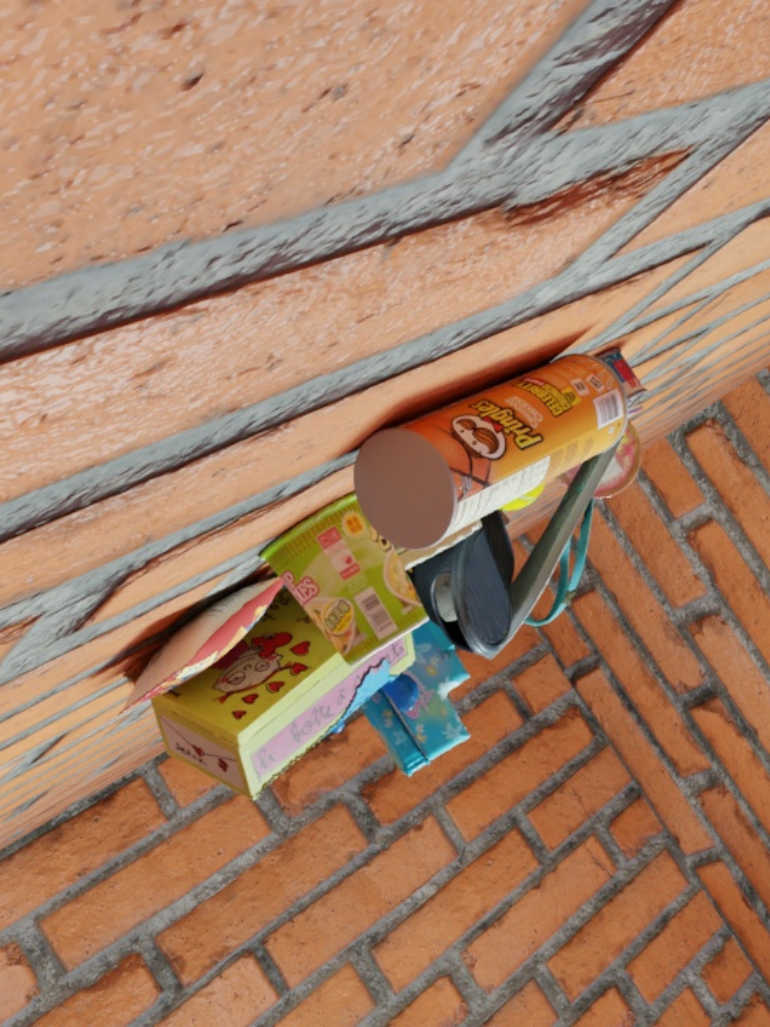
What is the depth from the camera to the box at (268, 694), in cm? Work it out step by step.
Opposite edges: (223, 783), (409, 627)
Actual span parallel to the image plane ≈ 21.5 cm
Span in the image = √((409 - 223)² + (783 - 627)²) = 243 px
Focal length ≈ 1310 px
Distance = focal length × actual span / span in the image = 1310 × 21.5 / 243 = 115.9 cm
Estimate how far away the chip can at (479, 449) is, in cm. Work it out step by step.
Opposite edges: (360, 509), (638, 381)
Actual span parallel to the image plane ≈ 20.0 cm
Span in the image = √((638 - 360)² + (509 - 381)²) = 306 px
Distance = focal length × actual span / span in the image = 1310 × 20.0 / 306 = 85.6 cm
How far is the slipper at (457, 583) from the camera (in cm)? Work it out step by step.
Opposite edges: (492, 513), (491, 657)
Actual span parallel to the image plane ≈ 13.9 cm
Span in the image = √((492 - 491)² + (657 - 513)²) = 144 px
Distance = focal length × actual span / span in the image = 1310 × 13.9 / 144 = 126.5 cm
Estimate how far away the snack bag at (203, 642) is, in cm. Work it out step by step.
Opposite edges: (126, 703), (282, 581)
Actual span parallel to the image plane ≈ 16.2 cm
Span in the image = √((282 - 126)² + (703 - 581)²) = 198 px
Distance = focal length × actual span / span in the image = 1310 × 16.2 / 198 = 107.2 cm
